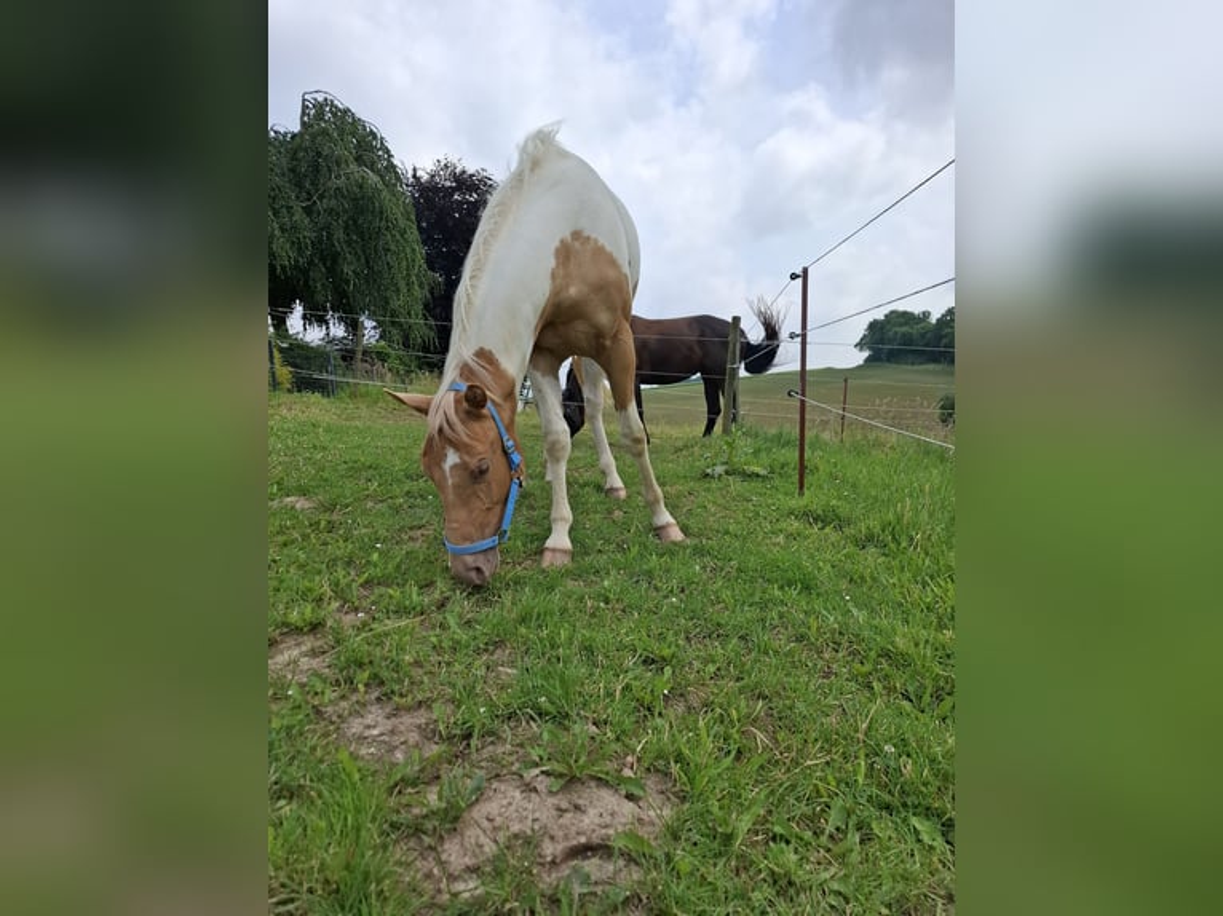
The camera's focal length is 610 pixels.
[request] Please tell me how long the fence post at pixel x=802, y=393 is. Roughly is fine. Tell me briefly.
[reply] Looks like 4 feet.
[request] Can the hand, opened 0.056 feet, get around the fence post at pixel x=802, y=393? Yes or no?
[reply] no
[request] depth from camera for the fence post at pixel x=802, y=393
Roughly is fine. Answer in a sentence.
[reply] Its depth is about 10 feet.
